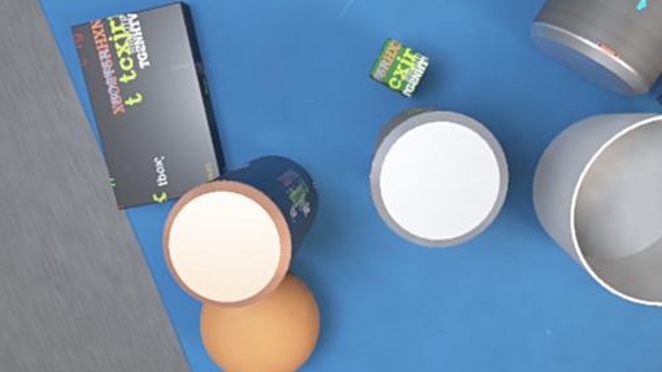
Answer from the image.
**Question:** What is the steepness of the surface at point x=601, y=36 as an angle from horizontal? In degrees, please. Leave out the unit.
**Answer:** 12

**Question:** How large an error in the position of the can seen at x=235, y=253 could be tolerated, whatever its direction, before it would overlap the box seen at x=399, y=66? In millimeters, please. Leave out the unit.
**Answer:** 62

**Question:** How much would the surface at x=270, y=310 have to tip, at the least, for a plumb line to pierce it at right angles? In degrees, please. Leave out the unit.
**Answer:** 35

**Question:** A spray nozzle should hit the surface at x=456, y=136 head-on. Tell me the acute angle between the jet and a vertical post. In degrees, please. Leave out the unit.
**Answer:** 0

